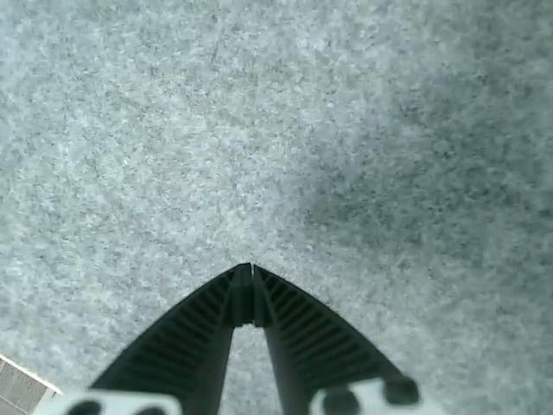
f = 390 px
**please estimate depth for the bare grey table at [174, 130]
Answer in a sentence.**
As far as I can tell, the bare grey table at [174, 130] is 15.5 cm from the camera.

**please estimate depth for point [40, 115]
Answer in a sentence.**
As far as I can tell, point [40, 115] is 15.9 cm from the camera.

**please estimate depth for point [397, 44]
Answer in a sentence.**
As far as I can tell, point [397, 44] is 14.0 cm from the camera.

